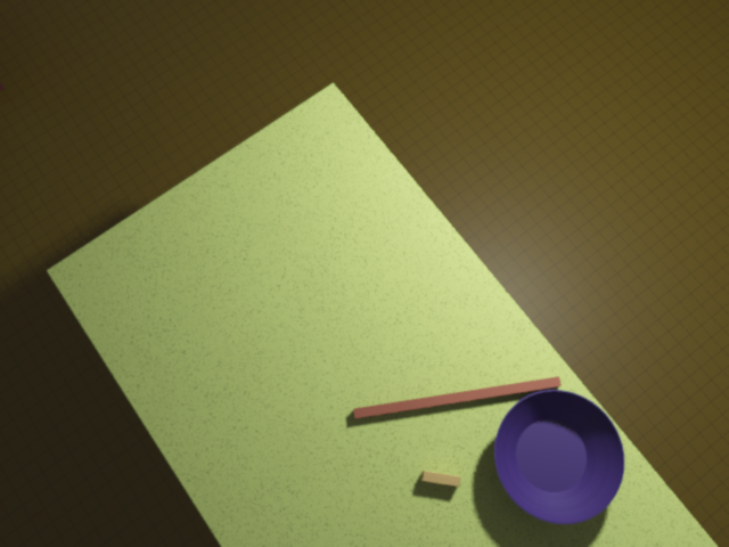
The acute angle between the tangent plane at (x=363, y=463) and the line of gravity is 90°.
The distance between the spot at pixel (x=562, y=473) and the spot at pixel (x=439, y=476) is 0.17 meters.
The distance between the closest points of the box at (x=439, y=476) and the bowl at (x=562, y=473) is 0.05 meters.
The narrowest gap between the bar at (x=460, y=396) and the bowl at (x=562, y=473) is 0.02 meters.
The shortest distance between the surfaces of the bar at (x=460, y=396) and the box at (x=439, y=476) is 0.08 meters.
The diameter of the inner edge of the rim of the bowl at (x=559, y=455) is 0.17 meters.
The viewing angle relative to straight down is 16°.
